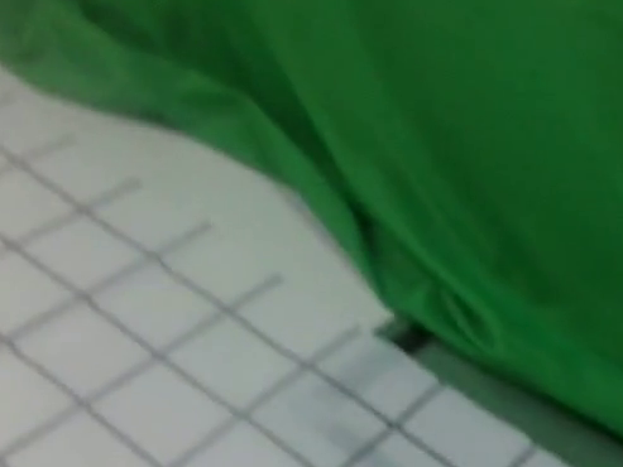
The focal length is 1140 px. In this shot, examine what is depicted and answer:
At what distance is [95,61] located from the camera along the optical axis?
2.049ft

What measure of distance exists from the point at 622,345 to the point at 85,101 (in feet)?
1.023

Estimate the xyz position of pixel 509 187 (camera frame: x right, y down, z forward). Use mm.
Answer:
(87, -20, 497)

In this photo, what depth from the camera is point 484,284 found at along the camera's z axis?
51.3 centimetres

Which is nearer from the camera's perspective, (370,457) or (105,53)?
(370,457)

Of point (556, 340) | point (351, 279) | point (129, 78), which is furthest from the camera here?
point (129, 78)

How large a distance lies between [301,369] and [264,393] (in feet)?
0.069

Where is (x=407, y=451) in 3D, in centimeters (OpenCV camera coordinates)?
(3.8, 8.8, 45.6)

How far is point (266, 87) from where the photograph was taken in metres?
0.598

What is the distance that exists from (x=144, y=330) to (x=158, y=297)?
0.071ft

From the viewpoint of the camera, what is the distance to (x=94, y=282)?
52.0cm

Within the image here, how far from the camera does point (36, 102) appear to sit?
62.6cm

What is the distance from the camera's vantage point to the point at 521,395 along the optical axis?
48.4 cm

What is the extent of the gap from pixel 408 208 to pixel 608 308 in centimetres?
11.0

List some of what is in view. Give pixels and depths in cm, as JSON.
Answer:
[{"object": "green cloth", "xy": [616, 80], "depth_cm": 44.4}]

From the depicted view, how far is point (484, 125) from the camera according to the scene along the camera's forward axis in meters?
0.498

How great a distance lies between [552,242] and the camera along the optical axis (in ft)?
1.608

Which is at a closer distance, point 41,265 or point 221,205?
point 41,265
